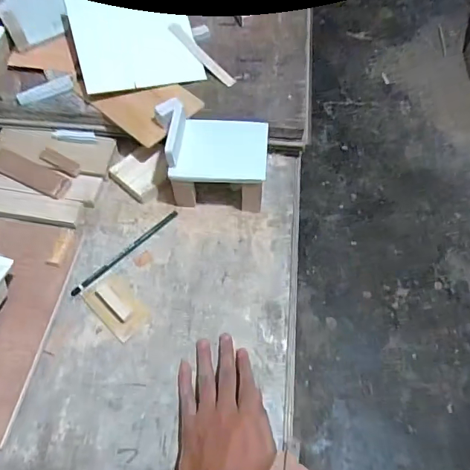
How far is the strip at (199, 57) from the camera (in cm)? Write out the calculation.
Edges: (170, 24), (232, 86)
Physical size: about 12.5 cm
Size in the image = sqrt((232 - 170)^2 + (86 - 24)^2) = 88 px
Focal length: about 420 px
Depth = focal length * physical size / size in the image = 420 * 12.5 / 88 = 59.7 cm
